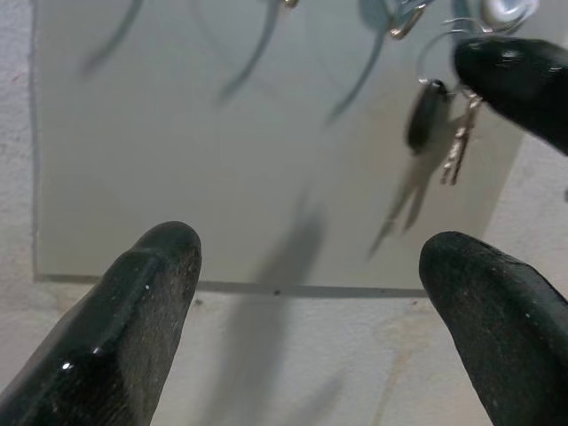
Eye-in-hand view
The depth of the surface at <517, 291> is 6.8 cm.
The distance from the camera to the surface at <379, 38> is 19.1 cm.
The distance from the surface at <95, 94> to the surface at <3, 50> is 3.8 cm.
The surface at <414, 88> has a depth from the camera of 20.7 cm.
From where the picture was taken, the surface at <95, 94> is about 17.0 cm away.
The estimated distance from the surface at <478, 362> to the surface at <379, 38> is 16.8 cm.
